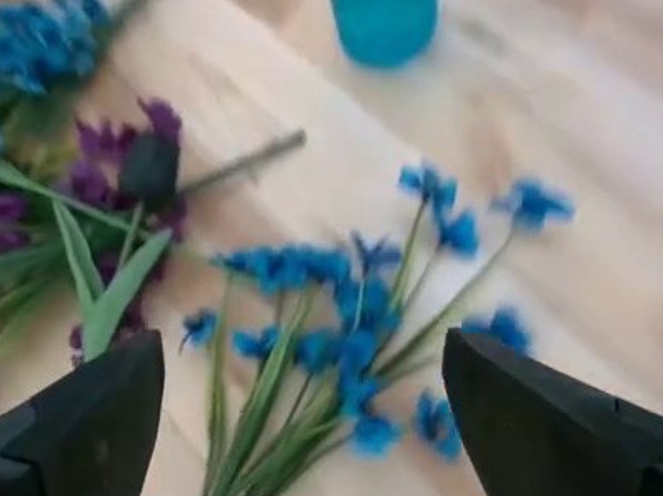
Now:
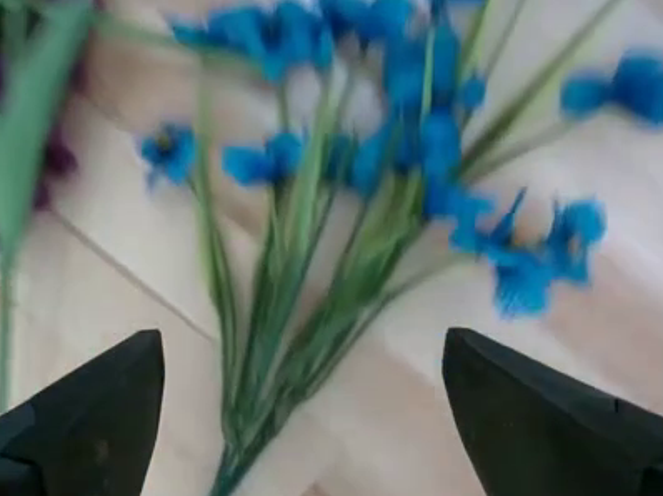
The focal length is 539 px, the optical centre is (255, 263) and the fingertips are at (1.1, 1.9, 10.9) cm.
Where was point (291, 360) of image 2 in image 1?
[250, 482]
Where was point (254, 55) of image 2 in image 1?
[261, 277]
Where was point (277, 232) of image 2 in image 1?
[257, 387]
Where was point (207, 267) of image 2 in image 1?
[208, 405]
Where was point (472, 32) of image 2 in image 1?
[396, 281]
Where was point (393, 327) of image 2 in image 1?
[329, 477]
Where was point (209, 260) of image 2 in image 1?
[210, 400]
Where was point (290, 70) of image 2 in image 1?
[286, 290]
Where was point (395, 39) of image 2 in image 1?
[344, 280]
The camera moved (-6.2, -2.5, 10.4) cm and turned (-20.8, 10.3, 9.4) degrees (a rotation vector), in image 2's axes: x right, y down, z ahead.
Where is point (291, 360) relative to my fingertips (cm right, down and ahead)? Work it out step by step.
Match in image 1: (250, 482)
Lens distortion: small
With the camera's turn undone = (250, 482) rotated by (20.8, -10.3, -9.4) degrees = (174, 283)
Disparity in x = 174 - 291 = -117 px
Pixels from centre = 174 - 255 = -81 px
Depth = (focal length * move right - pixels from centre * move ahead) / disparity = (539 * (-6.2) - (-81) * 10.4) / (-117) = (-3341.8 - (-842.4)) / (-117) = -2499.4 / (-117) = 21.4 cm
Right of the camera = (x - centre x) * depth / focal length = (291 - 255) * 21.4 / 539 = 1.4 cm
Down from the camera = (y - centre y) * depth / focal length = (360 - 263) * 21.4 / 539 = 3.9 cm
From the fingertips = (right, down, depth) - fingertips = (1.4, 3.9, 21.4) - (1.1, 1.9, 10.9) = (0.3, 2.0, 10.5) cm
Between the fingers? no
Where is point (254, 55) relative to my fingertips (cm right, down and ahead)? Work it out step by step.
Match in image 1: (261, 277)
Lens distortion: small
With the camera's turn undone = (261, 277) rotated by (20.8, -10.3, -9.4) degrees = (145, 80)
Disparity in x = 145 - 254 = -109 px
Pixels from centre = 145 - 255 = -110 px
Depth = (focal length * move right - pixels from centre * move ahead) / disparity = (539 * (-6.2) - (-110) * 10.4) / (-109) = (-3341.8 - (-1144)) / (-109) = -2197.8 / (-109) = 20.2 cm
Right of the camera = (x - centre x) * depth / focal length = (254 - 255) * 20.2 / 539 = 0.0 cm
Down from the camera = (y - centre y) * depth / focal length = (55 - 263) * 20.2 / 539 = -7.8 cm
From the fingertips = (right, down, depth) - fingertips = (0.0, -7.8, 20.2) - (1.1, 1.9, 10.9) = (-1.1, -9.7, 9.3) cm
Between the fingers? no
